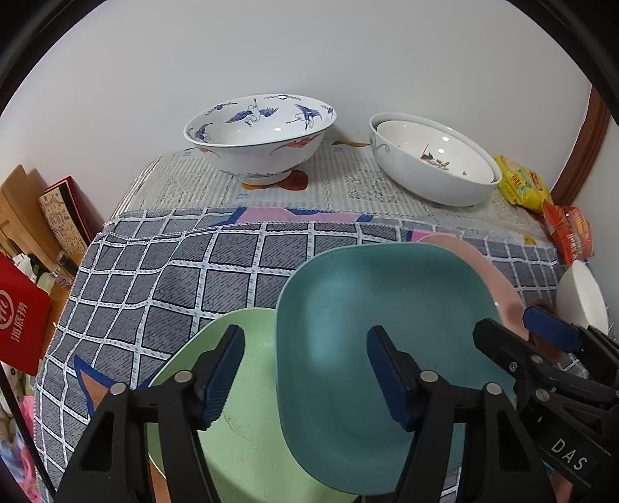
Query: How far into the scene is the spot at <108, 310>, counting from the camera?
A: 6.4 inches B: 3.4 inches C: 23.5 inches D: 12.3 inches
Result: A
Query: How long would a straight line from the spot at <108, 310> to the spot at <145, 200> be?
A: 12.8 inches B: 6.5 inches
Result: B
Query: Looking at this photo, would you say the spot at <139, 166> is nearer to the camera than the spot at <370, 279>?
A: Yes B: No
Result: B
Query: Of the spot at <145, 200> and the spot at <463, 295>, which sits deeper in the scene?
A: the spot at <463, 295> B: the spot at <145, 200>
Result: B
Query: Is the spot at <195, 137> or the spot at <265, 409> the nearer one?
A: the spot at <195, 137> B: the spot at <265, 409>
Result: B
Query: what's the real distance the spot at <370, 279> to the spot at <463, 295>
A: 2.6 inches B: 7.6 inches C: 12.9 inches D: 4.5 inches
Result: A
